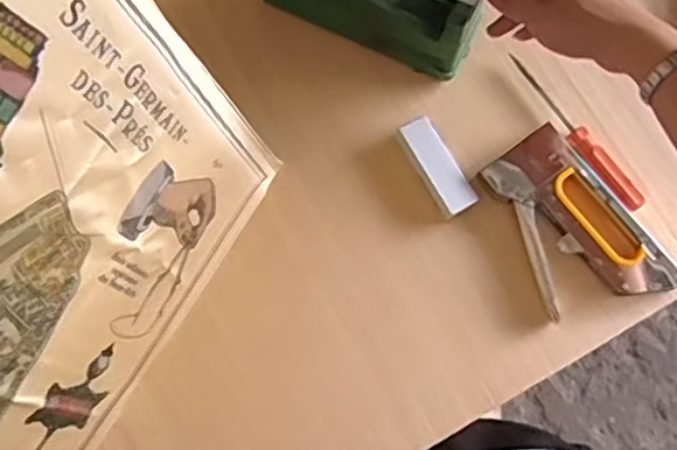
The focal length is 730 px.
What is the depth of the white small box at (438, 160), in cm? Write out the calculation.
Edges: (409, 121), (465, 211)
Actual size ≈ 9.4 cm
Size in the image = √((465 - 409)² + (211 - 121)²) = 106 px
Distance from the camera = focal length · actual size / size in the image = 730 · 9.4 / 106 = 64.7 cm
